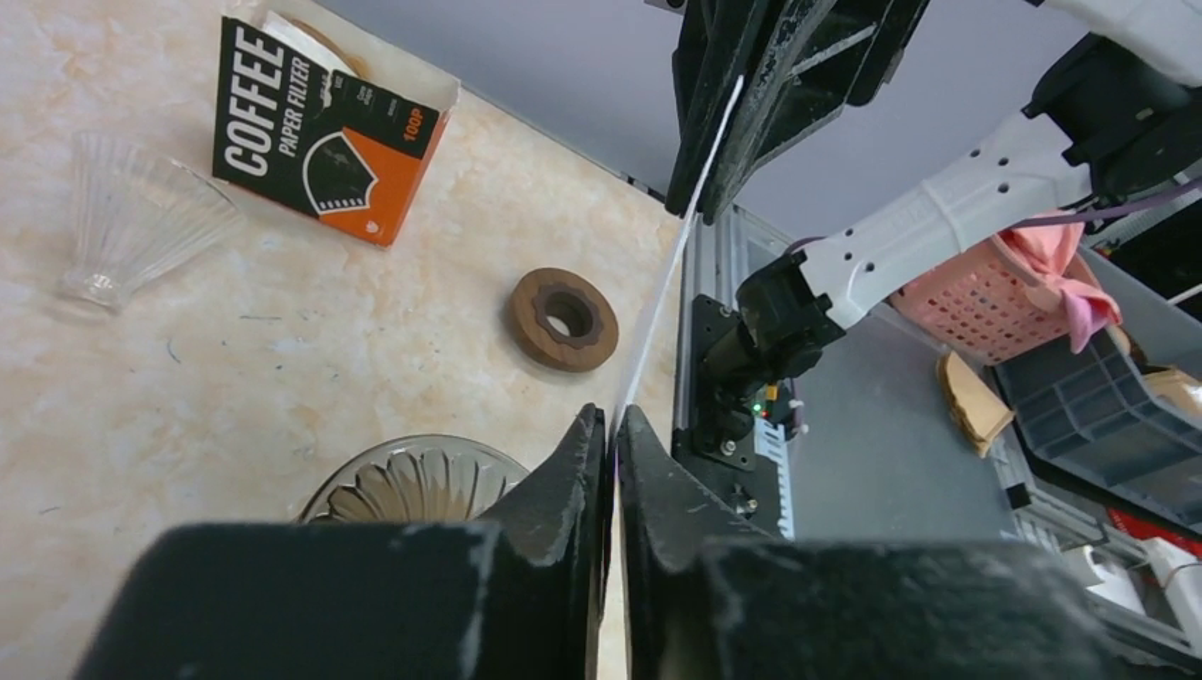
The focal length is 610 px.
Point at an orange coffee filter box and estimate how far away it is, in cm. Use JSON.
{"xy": [336, 105], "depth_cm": 39.8}
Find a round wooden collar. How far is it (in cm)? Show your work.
Position in the image: (553, 293)
Edges: (515, 290), (611, 354)
Apparent size = √((611 - 515)² + (354 - 290)²) = 115 px
Physical size ≈ 9.8 cm
Depth = focal length · physical size / apparent size = 610 · 9.8 / 115 = 52.0 cm
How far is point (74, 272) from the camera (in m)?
0.36
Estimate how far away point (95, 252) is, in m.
0.37
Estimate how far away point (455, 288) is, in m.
0.51
